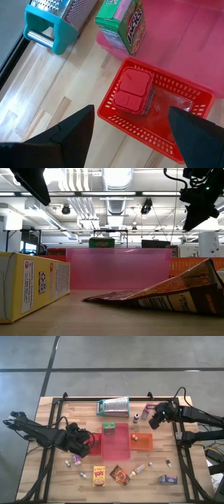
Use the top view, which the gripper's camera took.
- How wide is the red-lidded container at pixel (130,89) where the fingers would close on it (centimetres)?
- approximately 4.7 centimetres
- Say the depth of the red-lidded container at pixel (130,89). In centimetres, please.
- approximately 22.1 centimetres
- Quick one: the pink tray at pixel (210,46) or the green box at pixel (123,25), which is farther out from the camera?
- the pink tray
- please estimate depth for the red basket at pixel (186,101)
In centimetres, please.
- approximately 27.3 centimetres
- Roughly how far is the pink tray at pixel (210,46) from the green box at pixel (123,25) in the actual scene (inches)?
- approximately 7.1 inches
